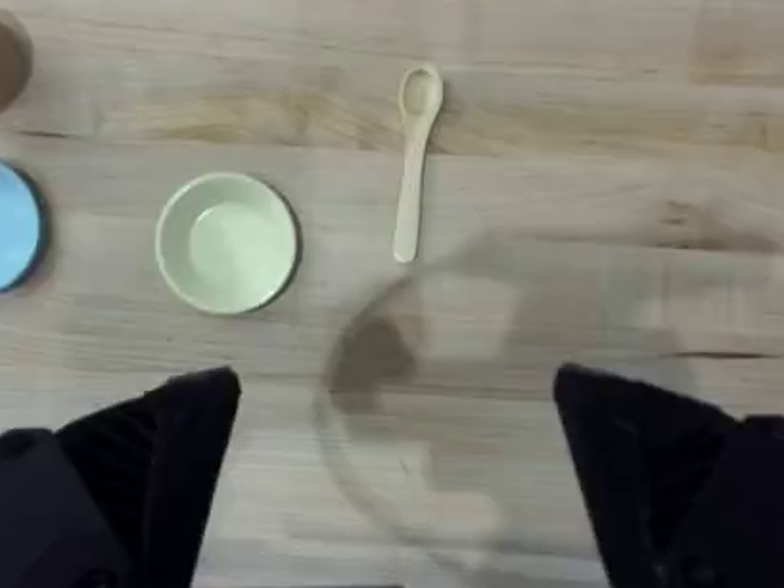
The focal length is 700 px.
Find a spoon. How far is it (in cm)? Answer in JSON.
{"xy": [422, 92], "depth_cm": 39.0}
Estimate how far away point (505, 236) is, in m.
0.394
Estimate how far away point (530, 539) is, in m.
0.400
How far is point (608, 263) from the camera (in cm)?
39.1
